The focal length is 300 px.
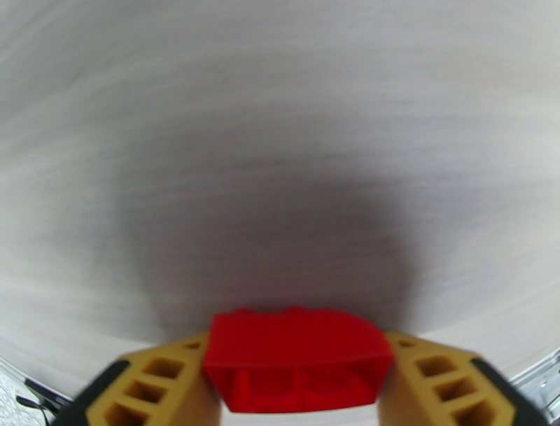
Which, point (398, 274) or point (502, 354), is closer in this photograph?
point (398, 274)

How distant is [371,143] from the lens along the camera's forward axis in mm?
63

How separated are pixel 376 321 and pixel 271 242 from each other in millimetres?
46

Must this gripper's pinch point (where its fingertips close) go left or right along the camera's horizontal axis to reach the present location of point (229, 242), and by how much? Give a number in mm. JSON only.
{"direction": "left", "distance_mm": 19}

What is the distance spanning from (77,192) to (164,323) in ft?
0.170

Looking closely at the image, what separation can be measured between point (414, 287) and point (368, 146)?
0.048 m

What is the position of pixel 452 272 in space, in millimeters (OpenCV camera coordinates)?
(50, 22, 80)

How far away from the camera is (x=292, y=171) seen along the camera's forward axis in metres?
0.065

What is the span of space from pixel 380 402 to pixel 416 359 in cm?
2.0

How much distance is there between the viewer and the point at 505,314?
0.094m

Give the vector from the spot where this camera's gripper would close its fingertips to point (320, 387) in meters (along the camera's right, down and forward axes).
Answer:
(0.005, 0.000, -0.025)

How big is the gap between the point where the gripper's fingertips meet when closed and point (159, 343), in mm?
53

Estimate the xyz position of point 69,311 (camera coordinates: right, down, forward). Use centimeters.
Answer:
(-9.4, 4.5, 8.5)

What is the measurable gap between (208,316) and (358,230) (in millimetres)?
53

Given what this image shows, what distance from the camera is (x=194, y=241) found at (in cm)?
7.2

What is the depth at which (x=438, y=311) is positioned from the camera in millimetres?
88

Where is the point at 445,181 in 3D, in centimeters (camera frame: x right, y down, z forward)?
(3.9, -0.6, 6.7)

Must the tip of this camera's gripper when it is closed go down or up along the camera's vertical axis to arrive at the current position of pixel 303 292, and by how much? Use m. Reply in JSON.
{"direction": "up", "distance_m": 0.023}

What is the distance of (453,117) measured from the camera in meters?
0.060

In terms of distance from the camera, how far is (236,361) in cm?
6.1

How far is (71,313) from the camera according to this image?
8.6cm

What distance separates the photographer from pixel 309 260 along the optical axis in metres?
0.075

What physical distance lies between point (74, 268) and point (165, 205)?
5.0 centimetres

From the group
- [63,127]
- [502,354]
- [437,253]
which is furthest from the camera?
[502,354]

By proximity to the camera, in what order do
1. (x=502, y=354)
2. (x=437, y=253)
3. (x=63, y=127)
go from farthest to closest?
1. (x=502, y=354)
2. (x=437, y=253)
3. (x=63, y=127)

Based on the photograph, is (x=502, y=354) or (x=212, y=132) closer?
(x=212, y=132)
